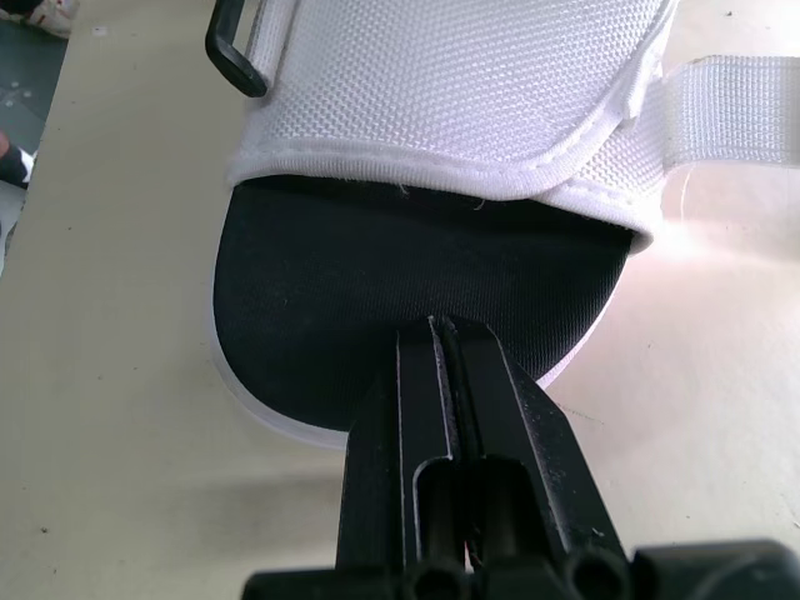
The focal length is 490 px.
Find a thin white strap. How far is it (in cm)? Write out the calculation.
Location: (731, 106)
Opposite edges: (731, 56), (731, 159)
Apparent span = 159 − 56 = 103 px
Actual span ≈ 2.3 cm
Distance from the camera = focal length × actual span ÷ apparent span = 490 × 2.3 ÷ 103 = 10.9 cm
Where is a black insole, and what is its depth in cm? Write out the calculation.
Location: (329, 263)
Opposite edges: (214, 290), (584, 333)
Apparent span = √((584 − 214)² + (333 − 290)²) = 372 px
Actual span ≈ 7.7 cm
Distance from the camera = focal length × actual span ÷ apparent span = 490 × 7.7 ÷ 372 = 10.1 cm
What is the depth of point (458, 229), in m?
0.103
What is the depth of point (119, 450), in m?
0.106
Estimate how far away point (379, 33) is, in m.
0.096
